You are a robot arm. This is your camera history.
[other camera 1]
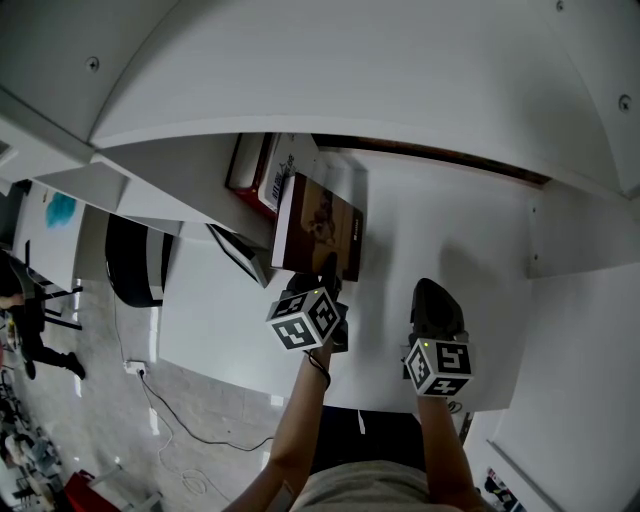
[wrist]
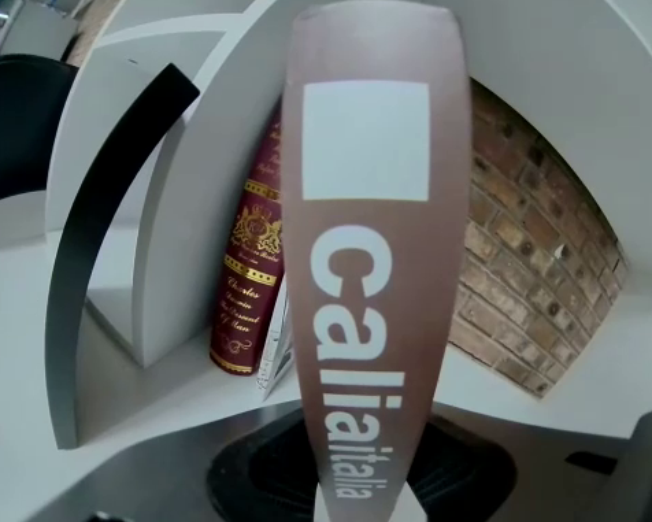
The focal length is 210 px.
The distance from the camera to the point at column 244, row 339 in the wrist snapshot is 17 cm.
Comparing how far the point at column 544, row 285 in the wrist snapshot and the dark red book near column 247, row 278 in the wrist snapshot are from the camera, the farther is the point at column 544, row 285 in the wrist snapshot.
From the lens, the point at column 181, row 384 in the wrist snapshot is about 15 cm away.
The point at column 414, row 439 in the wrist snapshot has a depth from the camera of 5 cm.
